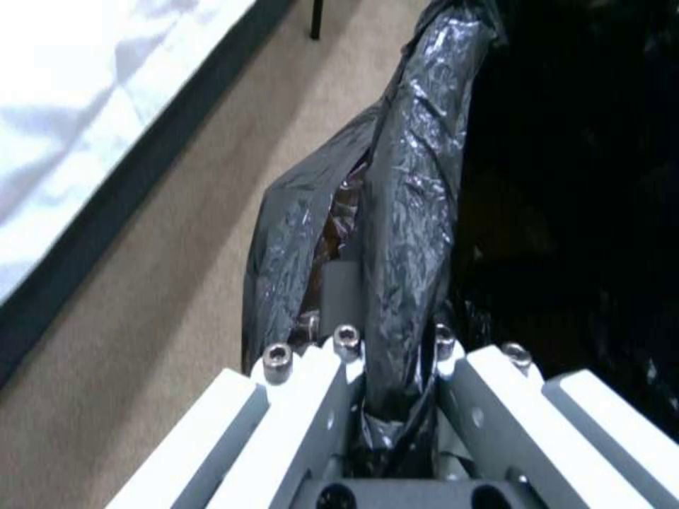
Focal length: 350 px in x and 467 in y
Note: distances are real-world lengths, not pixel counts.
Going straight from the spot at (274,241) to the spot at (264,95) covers 72.4 centimeters.
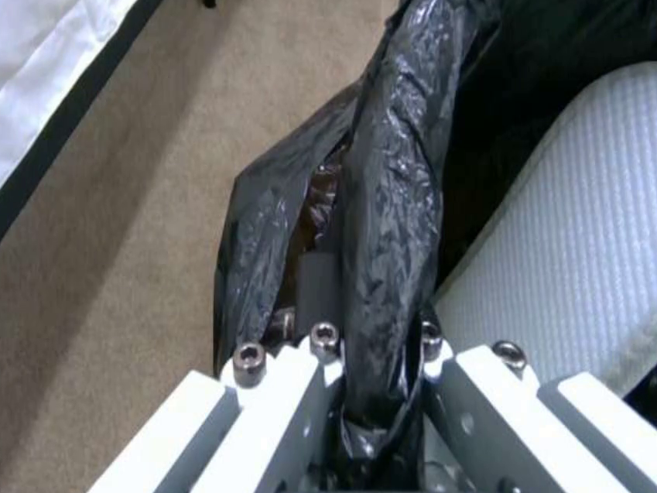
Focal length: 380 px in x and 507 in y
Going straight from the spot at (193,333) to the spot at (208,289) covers 5.8 centimeters.
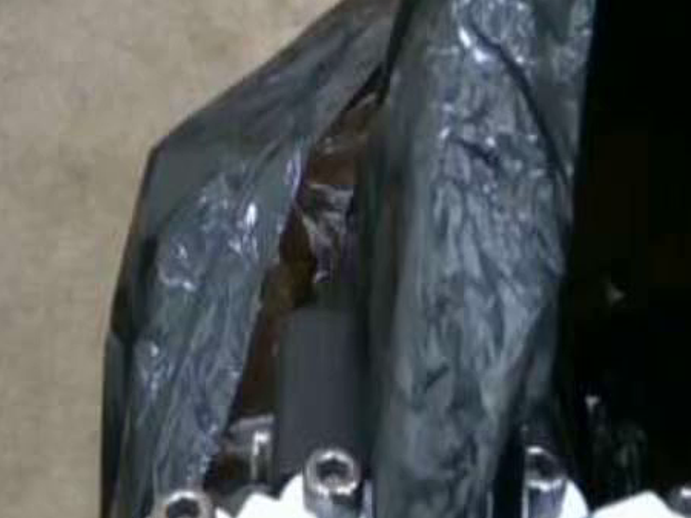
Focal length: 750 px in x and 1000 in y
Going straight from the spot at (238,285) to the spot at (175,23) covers 67.5 centimeters.
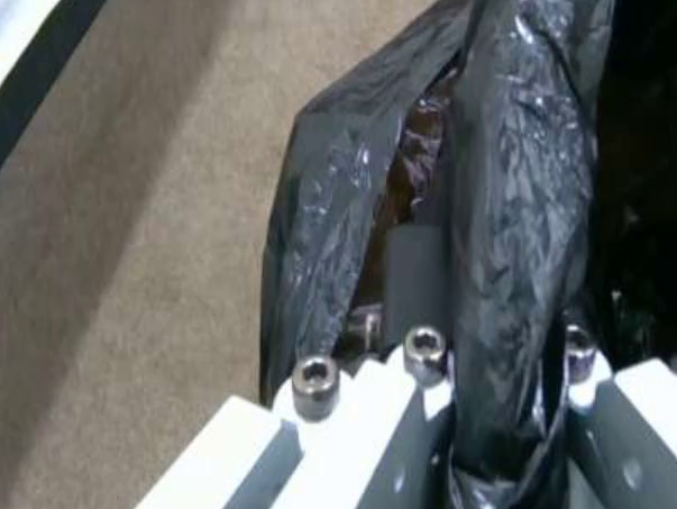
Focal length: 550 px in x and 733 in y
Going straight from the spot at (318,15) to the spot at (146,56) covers 23.6 centimeters.
